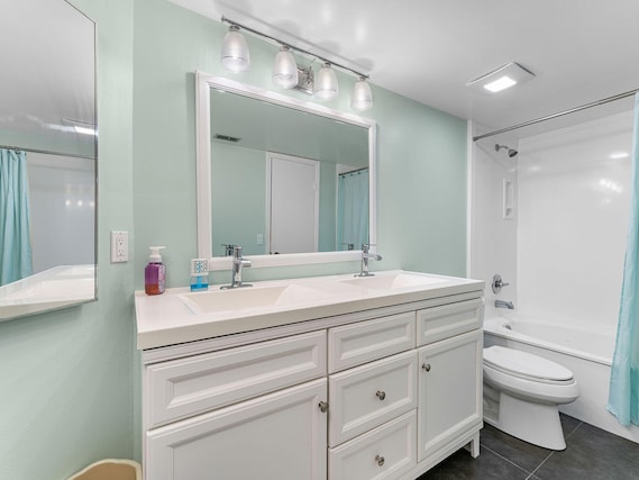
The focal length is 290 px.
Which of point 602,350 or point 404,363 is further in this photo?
point 602,350

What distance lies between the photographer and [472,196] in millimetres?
2460

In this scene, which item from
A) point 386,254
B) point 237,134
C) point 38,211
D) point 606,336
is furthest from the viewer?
point 606,336

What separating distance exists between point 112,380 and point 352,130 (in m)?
1.71

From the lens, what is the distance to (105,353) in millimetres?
1056

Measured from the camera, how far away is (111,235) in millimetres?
1070

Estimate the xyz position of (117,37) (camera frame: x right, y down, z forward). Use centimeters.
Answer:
(-78, -78, 109)

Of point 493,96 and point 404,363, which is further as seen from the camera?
point 493,96

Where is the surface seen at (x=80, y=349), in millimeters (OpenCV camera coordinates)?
(-831, 377, 977)

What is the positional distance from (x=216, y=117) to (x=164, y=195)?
43cm

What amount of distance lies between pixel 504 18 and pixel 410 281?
135 cm

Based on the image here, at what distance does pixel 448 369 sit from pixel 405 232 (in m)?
0.94

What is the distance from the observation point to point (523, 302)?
292cm

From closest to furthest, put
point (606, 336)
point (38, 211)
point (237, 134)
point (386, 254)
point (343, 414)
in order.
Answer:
1. point (38, 211)
2. point (343, 414)
3. point (237, 134)
4. point (386, 254)
5. point (606, 336)

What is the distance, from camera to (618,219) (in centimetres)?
236

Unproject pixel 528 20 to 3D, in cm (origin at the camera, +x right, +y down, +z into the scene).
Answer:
(94, -99, 131)

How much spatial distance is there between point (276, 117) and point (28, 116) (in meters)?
0.97

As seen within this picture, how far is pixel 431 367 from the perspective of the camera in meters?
1.32

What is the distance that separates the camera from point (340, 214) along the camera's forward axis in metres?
1.74

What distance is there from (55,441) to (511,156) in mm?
3668

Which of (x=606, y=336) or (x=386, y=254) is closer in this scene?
(x=386, y=254)

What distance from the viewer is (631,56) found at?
62.3 inches

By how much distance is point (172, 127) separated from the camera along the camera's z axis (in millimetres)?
1213
